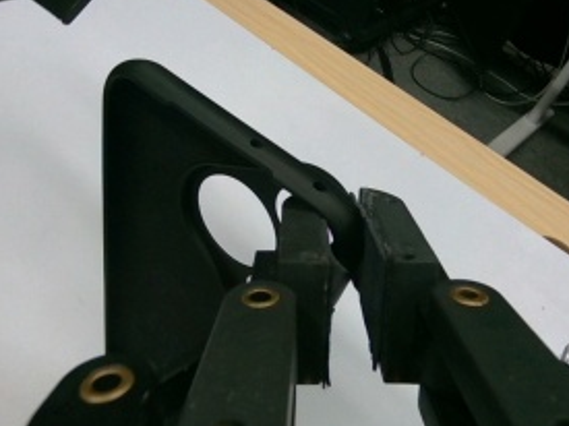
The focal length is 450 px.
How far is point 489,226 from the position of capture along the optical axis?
369mm

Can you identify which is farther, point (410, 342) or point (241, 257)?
point (241, 257)

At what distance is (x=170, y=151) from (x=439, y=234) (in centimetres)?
29.5

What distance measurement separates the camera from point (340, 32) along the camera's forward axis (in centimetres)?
165.3

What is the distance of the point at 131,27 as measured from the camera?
454 millimetres

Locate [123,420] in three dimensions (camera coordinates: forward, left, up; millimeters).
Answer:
(51, 18, -23)

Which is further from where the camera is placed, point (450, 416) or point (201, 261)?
point (201, 261)

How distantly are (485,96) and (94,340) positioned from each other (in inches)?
67.75

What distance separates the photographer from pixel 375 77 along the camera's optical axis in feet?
1.687

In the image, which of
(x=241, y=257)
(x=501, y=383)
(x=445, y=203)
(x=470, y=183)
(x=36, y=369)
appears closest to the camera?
(x=501, y=383)

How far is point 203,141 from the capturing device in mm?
97

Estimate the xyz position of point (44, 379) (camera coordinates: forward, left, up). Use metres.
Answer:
(0.247, 0.128, -0.089)

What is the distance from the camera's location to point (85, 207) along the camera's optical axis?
0.317 m

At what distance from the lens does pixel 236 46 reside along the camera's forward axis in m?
0.467

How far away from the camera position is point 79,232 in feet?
0.999

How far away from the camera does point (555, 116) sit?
1643 mm

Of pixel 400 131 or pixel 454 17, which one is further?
pixel 454 17

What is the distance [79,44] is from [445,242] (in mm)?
376

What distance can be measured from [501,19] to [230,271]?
1670mm

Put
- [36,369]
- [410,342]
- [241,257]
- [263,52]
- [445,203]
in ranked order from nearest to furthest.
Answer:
[410,342] < [36,369] < [241,257] < [445,203] < [263,52]

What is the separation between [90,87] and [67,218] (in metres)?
0.139

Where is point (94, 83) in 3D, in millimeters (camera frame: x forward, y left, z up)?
(395, 166, 113)

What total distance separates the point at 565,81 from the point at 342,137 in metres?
1.375
